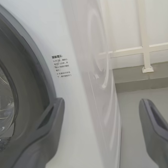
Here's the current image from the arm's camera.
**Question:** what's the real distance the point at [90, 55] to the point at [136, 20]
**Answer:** Approximately 76.1 centimetres.

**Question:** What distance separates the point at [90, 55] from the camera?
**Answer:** I'd estimate 44.6 centimetres.

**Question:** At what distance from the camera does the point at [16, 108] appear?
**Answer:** The depth is 40.7 centimetres.

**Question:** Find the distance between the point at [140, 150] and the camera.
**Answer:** It's roughly 71.2 centimetres from the lens.

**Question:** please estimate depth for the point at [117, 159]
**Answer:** The camera is 64.1 centimetres from the point at [117, 159].

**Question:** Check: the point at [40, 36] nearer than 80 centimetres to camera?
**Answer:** Yes

